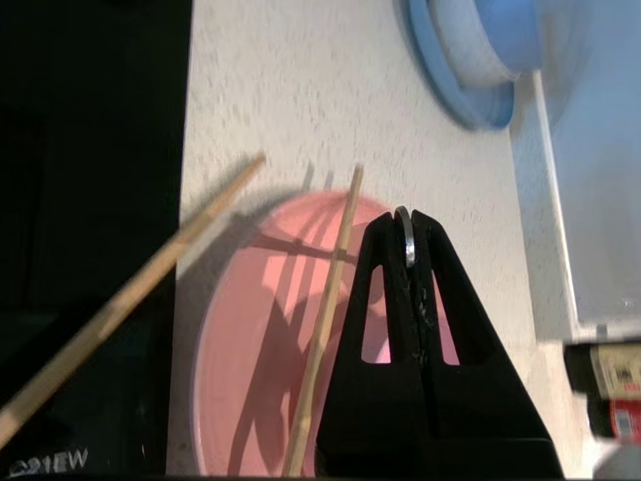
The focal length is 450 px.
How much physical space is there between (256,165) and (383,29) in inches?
7.28

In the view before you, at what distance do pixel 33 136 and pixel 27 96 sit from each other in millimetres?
14

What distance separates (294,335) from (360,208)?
0.266 ft

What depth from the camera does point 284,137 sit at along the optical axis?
0.807ft

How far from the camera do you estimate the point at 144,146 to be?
187mm

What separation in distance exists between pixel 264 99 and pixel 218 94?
0.094 ft

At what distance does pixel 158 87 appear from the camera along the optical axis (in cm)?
19.5

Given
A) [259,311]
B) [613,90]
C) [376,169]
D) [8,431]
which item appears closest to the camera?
[8,431]

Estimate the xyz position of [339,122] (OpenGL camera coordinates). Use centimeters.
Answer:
(1.2, 7.4, -28.1)

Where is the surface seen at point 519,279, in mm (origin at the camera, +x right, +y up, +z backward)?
(209, -41, -450)

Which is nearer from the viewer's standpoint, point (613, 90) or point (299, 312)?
point (299, 312)

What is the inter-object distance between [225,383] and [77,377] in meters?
0.056

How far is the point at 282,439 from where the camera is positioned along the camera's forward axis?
20.8cm

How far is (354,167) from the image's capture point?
28.3 centimetres

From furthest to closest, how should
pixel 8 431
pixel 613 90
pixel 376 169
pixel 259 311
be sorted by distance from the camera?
pixel 613 90, pixel 376 169, pixel 259 311, pixel 8 431

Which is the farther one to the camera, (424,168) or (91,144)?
(424,168)

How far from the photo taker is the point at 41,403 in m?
0.147

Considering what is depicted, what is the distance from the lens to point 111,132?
0.179m

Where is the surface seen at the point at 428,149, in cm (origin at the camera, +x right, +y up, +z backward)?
(8.7, 7.3, -35.4)

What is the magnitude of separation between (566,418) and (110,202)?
0.519 meters

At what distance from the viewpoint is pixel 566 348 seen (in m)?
0.502

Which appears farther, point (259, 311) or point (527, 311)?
point (527, 311)

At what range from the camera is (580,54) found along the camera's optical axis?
1.528 feet
